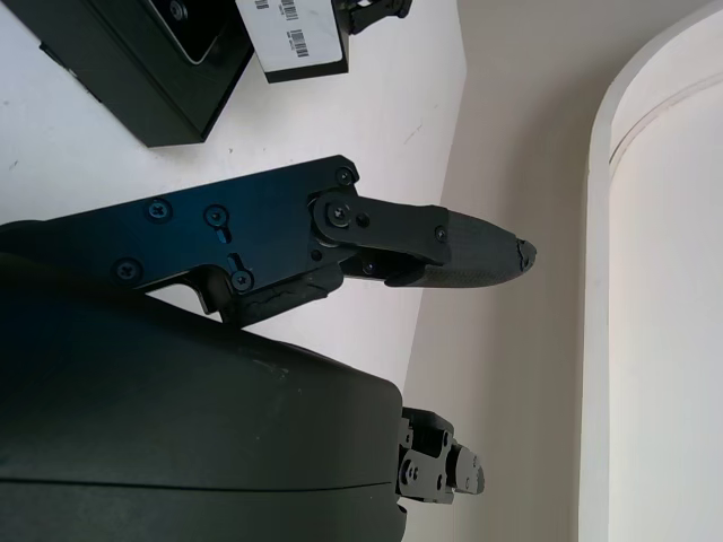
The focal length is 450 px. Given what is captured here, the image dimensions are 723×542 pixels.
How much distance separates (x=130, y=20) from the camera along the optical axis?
0.540 ft

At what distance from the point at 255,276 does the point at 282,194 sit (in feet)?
0.055

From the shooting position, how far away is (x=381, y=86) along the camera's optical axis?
48.9 cm

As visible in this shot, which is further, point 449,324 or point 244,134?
point 449,324

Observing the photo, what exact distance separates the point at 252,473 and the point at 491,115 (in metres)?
0.875

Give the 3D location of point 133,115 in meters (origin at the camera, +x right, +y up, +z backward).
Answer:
(-0.105, 0.070, -0.196)

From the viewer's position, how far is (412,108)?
1.951ft

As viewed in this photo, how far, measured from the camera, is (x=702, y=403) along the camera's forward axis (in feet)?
1.785

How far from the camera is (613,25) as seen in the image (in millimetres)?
834

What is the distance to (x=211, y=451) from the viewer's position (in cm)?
6.1

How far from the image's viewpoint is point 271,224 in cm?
8.3

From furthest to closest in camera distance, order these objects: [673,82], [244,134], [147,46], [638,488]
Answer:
[673,82]
[638,488]
[244,134]
[147,46]

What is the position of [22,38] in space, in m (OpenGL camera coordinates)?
(-0.132, 0.089, -0.167)

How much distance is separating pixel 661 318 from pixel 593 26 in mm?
592

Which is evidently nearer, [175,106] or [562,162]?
[175,106]

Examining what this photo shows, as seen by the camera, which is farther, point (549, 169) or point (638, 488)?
point (549, 169)

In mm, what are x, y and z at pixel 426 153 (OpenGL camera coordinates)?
(83, 179, -664)

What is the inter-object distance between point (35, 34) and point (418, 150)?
0.506 metres

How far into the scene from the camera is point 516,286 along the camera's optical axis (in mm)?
665

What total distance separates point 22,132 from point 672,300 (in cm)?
71.7

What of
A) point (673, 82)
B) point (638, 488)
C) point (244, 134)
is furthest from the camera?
point (673, 82)

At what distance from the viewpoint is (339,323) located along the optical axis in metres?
0.429

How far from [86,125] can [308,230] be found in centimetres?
16.0
